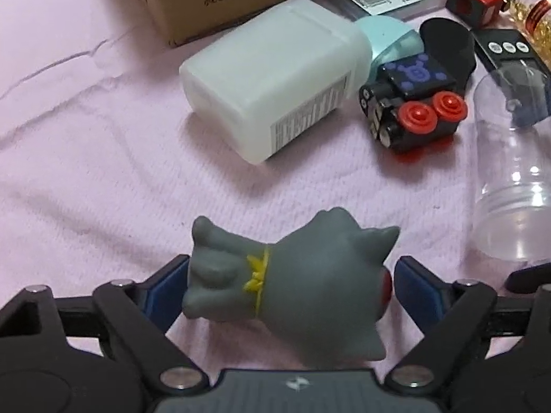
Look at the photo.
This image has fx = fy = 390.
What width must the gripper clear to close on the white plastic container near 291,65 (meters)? 0.088
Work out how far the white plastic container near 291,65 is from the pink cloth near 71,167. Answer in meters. 0.131
